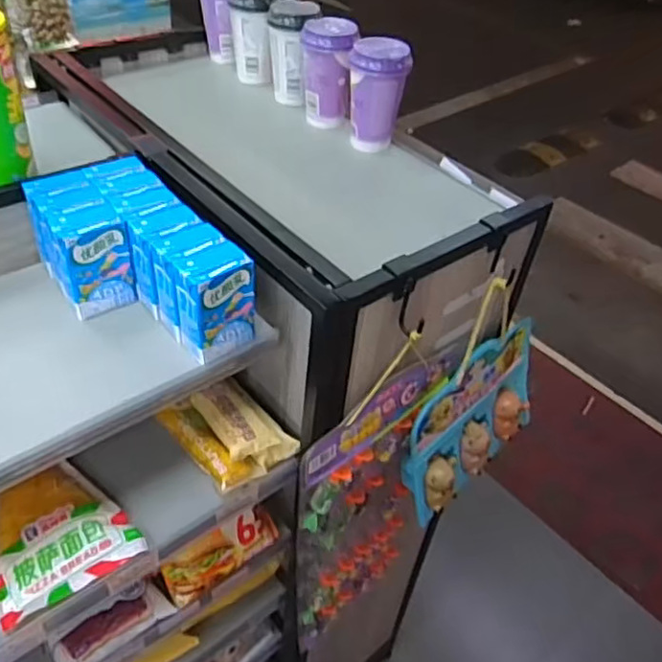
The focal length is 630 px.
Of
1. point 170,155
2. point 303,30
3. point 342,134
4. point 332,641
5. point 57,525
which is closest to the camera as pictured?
point 57,525

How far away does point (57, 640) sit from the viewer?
72.5 centimetres

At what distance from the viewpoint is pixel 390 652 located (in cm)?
169.1

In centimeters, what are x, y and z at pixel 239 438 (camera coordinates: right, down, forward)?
(-10.4, 12.1, 71.7)

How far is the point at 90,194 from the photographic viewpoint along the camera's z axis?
2.175 ft

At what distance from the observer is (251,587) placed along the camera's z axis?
3.220ft

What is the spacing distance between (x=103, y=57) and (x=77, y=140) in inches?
8.48

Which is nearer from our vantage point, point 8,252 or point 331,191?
point 8,252

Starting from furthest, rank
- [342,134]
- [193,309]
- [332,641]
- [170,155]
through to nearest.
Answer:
[332,641]
[342,134]
[170,155]
[193,309]

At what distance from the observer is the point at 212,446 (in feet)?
2.41

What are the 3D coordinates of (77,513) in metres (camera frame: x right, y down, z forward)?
(-0.268, 0.192, 0.670)

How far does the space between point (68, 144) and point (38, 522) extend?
1.665ft

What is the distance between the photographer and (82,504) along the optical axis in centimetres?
67.9

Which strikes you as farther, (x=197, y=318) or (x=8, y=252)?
(x=8, y=252)

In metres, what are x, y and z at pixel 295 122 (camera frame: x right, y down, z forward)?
(-0.055, -0.327, 0.971)

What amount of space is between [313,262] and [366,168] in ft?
1.23

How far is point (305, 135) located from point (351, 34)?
17.9 centimetres

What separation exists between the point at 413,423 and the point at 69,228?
0.45m

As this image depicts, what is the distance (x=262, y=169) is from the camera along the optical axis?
0.99 m

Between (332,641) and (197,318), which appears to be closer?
(197,318)

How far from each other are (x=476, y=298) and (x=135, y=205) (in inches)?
15.80

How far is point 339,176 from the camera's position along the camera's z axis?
959 millimetres

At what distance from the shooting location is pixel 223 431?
72.9cm
